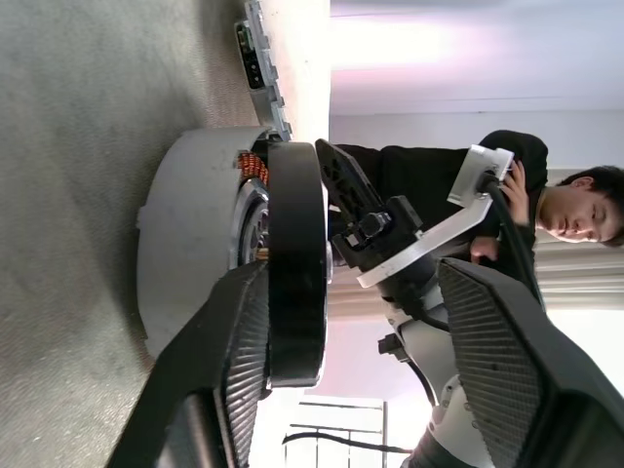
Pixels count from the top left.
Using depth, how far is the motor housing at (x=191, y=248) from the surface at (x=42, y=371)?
0.044 m

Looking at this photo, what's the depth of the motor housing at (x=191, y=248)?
0.108 m

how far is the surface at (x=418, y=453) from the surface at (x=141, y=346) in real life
0.245 m

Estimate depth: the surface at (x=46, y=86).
0.078 m

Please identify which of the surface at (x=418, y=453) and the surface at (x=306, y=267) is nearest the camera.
the surface at (x=306, y=267)

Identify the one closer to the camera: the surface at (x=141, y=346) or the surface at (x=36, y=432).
the surface at (x=36, y=432)

